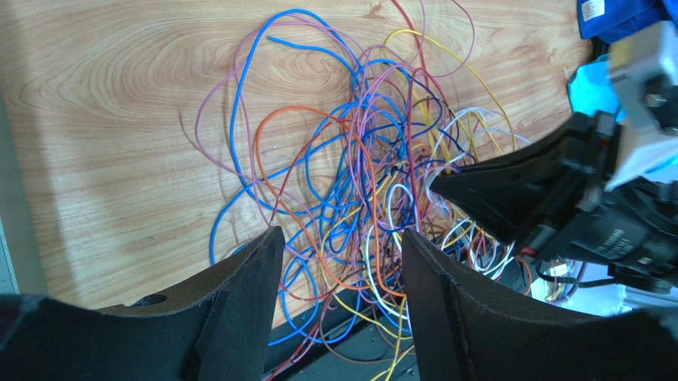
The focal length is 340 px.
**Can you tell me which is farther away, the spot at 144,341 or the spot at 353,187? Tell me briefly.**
The spot at 353,187 lies farther out.

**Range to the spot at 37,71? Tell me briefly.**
Depth: 156 millimetres.

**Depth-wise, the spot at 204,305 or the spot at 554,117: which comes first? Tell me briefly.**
That's the spot at 204,305.

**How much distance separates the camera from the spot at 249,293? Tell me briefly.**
The camera is 95 millimetres from the spot at 249,293.

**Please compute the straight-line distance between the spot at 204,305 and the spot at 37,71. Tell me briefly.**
Roughly 162 millimetres in a straight line.

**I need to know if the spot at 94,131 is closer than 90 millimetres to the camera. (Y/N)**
N.

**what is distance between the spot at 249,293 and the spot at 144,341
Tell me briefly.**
Roughly 48 millimetres in a straight line.

